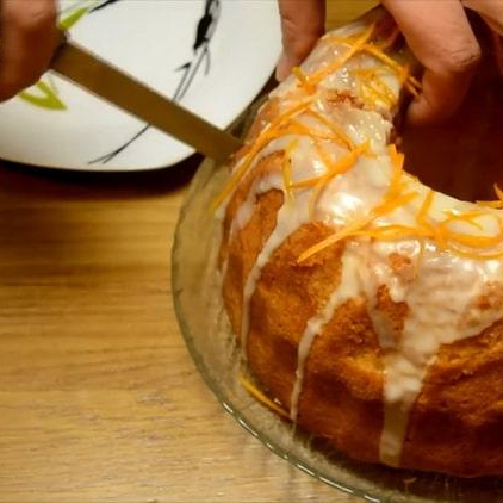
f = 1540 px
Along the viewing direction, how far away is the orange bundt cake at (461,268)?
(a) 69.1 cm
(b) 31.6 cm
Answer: a
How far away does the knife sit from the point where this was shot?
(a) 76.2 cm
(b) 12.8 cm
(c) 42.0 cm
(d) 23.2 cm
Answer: a
